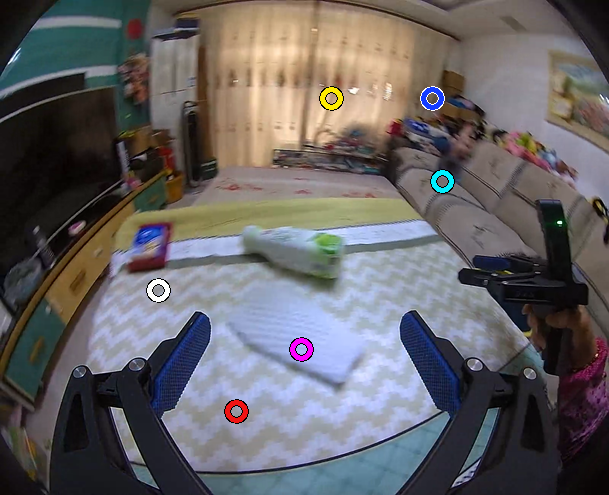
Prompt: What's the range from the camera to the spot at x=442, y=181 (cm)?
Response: 165 centimeters

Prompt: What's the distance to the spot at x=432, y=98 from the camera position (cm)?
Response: 218 centimeters

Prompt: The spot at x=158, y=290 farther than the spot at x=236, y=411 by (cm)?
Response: 11 centimeters

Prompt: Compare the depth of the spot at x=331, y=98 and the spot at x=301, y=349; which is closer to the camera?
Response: the spot at x=301, y=349

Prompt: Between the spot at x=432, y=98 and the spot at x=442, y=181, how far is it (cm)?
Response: 155 centimeters

